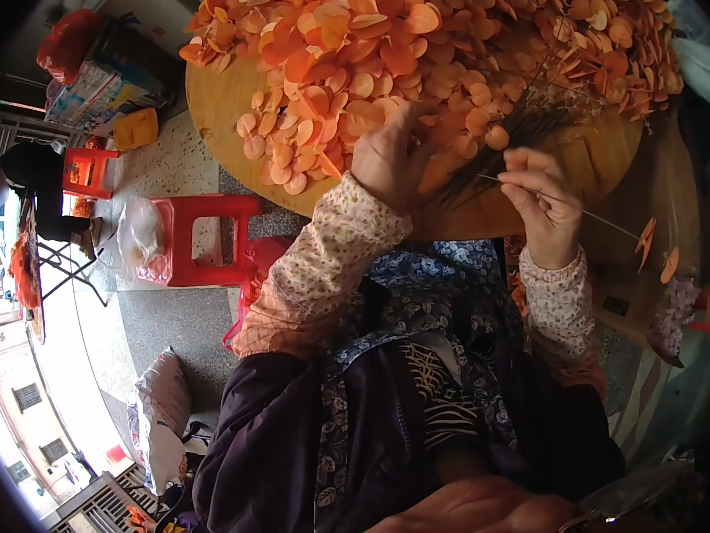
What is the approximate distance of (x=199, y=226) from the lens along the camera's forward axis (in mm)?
1207

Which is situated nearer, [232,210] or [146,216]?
[146,216]

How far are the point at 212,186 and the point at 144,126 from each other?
2.383 ft

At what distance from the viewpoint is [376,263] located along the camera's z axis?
0.472 m

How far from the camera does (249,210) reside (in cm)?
103.2

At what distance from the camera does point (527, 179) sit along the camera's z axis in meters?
0.189

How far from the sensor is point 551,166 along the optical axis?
185 mm

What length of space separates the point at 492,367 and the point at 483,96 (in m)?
0.312

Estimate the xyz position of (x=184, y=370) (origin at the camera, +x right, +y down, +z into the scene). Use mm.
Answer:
(-1023, 621, 1308)

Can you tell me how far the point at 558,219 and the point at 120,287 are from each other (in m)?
2.228

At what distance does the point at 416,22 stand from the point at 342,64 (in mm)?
106

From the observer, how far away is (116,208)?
4.420 feet

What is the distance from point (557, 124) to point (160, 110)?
76.32 inches

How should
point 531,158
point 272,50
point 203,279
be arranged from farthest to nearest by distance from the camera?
1. point 203,279
2. point 272,50
3. point 531,158

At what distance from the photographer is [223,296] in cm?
121.4

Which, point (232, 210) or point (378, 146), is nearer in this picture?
point (378, 146)

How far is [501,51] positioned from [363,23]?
0.694 feet

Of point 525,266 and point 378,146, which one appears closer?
point 378,146

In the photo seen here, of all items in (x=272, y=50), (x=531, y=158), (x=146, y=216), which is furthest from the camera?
(x=146, y=216)

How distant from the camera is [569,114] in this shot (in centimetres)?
24.2

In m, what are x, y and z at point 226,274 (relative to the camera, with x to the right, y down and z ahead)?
(-0.456, 0.030, 0.891)

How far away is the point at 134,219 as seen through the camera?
63.0 cm

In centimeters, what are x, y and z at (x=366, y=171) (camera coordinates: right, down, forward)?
(1.0, -8.1, 22.3)
